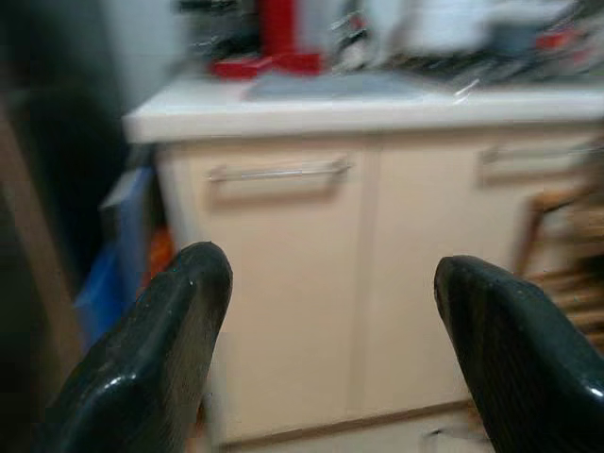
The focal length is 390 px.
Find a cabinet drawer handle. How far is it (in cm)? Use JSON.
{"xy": [334, 169], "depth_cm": 56.4}
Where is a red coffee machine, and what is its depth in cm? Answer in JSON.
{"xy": [281, 54], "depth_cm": 81.0}
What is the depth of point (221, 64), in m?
0.793
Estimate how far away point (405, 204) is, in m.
0.614
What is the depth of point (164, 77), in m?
0.937
